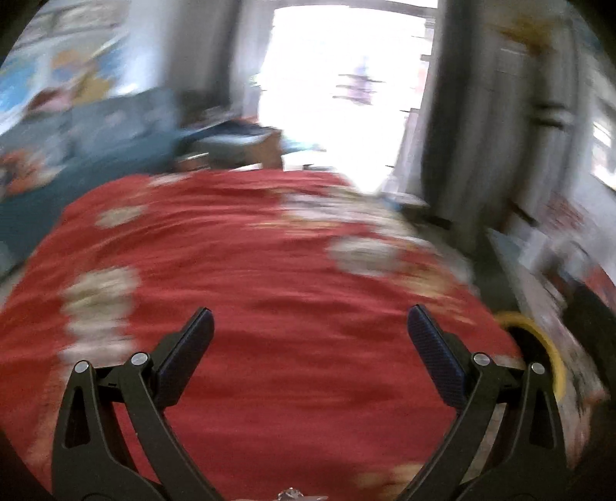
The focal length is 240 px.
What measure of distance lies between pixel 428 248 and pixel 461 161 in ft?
5.890

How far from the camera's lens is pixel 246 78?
208.5cm

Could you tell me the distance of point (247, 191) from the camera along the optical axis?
1.716ft

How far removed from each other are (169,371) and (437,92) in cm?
212.2

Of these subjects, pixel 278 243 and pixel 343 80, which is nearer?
pixel 278 243

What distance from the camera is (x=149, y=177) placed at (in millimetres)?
567

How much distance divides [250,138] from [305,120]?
2.999ft

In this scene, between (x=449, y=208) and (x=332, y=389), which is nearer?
(x=332, y=389)

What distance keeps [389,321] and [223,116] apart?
258.9 centimetres

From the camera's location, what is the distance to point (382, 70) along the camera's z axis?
1800 millimetres

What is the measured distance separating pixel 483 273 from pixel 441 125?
1.233m

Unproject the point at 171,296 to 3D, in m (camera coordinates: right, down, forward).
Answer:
(-0.167, 0.063, 0.252)

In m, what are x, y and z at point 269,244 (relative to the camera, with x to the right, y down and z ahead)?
(-0.060, -0.001, 0.367)

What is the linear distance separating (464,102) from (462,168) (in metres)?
0.602

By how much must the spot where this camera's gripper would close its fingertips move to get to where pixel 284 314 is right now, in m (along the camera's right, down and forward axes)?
(-0.026, 0.044, 0.134)

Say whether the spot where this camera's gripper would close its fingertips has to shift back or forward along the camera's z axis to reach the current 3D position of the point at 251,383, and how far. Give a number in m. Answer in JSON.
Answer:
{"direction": "forward", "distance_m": 0.057}

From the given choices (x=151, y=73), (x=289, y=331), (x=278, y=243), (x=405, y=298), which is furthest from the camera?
(x=151, y=73)

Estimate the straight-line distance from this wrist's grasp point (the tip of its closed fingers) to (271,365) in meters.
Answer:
0.118

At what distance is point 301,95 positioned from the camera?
2221mm

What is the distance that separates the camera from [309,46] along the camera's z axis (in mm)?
1885

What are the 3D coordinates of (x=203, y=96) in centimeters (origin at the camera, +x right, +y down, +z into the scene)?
(-129.7, -184.2, 230.6)

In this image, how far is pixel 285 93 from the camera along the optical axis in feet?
7.420

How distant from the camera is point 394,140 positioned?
208.9 centimetres

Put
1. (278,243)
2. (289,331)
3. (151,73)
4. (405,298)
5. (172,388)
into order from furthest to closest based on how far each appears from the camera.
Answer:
(151,73) → (278,243) → (405,298) → (289,331) → (172,388)

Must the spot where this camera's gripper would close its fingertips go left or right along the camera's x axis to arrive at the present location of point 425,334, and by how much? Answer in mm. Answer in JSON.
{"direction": "right", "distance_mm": 52}

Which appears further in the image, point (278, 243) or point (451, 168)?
point (451, 168)

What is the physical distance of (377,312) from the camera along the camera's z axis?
0.286m
